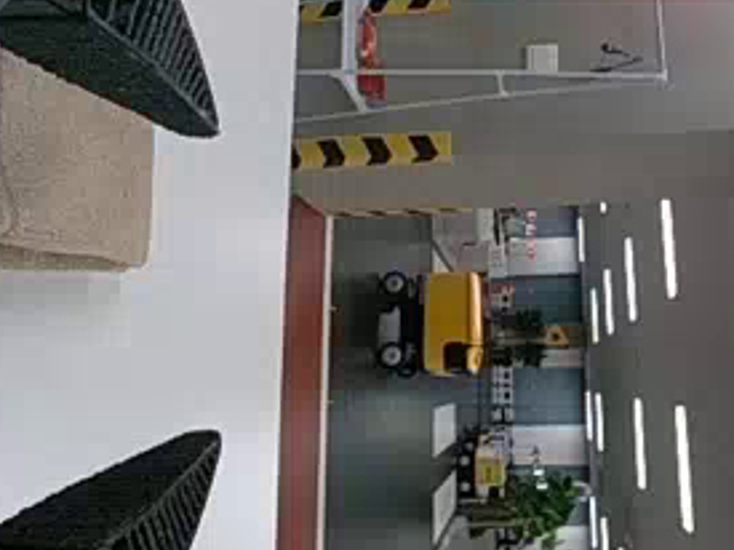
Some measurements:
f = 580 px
<question>If you stretched a string from pixel (505, 545) straight to the towel at (76, 169), how long would it be?
a: 96.9 feet
b: 54.6 feet
c: 30.8 feet
d: 17.4 feet</question>
<answer>c</answer>
<question>What's the distance from my viewpoint to the towel at (76, 169)?
a: 1.1 feet
b: 0.8 feet</question>
<answer>a</answer>
<question>How far into the scene is pixel (334, 420), counting from the camera?
a: 21.4 feet
b: 10.7 feet</question>
<answer>b</answer>
